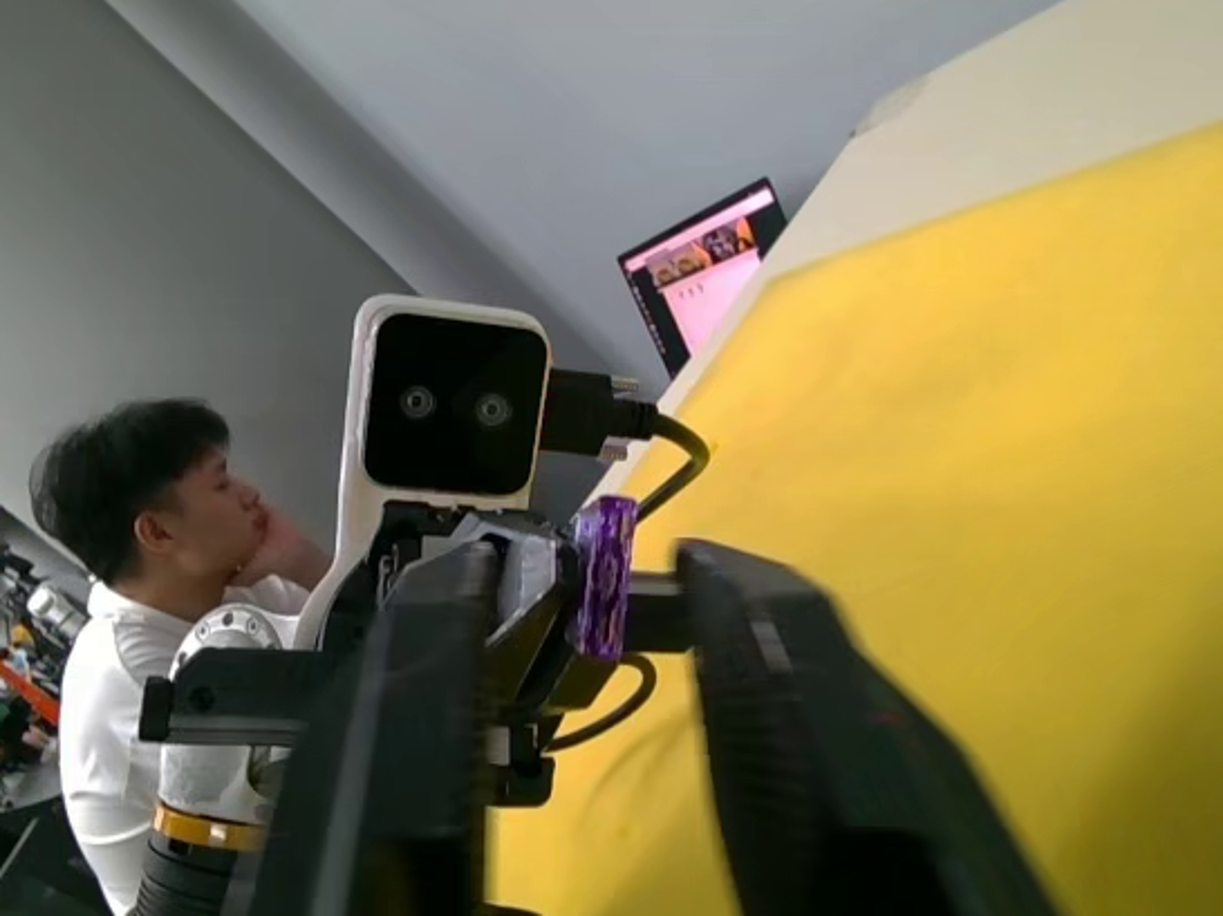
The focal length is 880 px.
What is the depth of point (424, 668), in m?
0.07
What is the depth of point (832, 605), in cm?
8.1
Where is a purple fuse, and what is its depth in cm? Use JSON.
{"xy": [603, 531], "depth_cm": 10.5}
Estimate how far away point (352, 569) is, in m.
0.20
